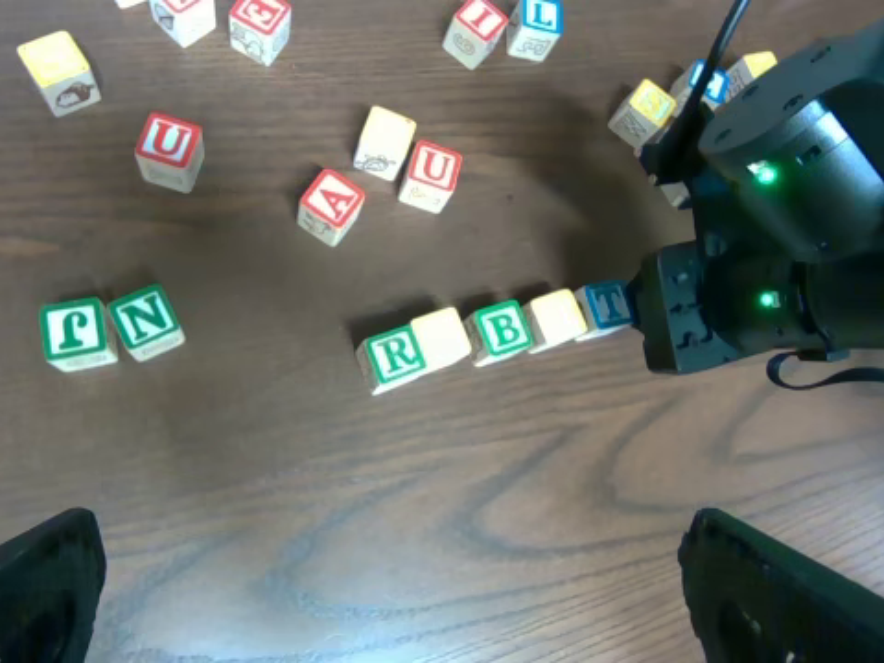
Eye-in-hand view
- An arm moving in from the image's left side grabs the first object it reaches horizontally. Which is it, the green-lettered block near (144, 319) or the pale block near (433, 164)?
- the green-lettered block
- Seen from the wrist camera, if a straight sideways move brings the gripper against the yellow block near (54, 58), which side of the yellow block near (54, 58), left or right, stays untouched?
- left
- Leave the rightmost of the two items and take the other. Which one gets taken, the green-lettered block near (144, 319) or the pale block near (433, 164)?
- the green-lettered block
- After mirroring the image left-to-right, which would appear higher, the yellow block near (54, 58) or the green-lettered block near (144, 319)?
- the yellow block
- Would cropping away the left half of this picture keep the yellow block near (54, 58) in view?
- no
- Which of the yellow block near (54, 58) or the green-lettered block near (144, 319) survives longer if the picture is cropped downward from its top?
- the green-lettered block
